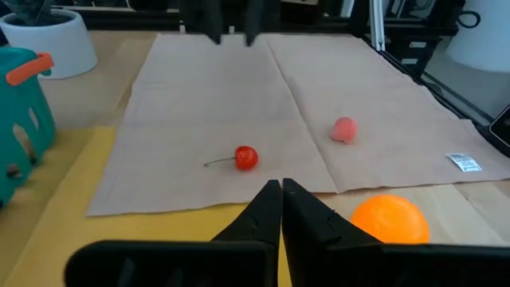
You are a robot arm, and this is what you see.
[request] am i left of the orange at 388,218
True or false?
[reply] True.
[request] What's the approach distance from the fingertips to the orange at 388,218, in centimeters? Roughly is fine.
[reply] 6 centimeters from the fingertips.
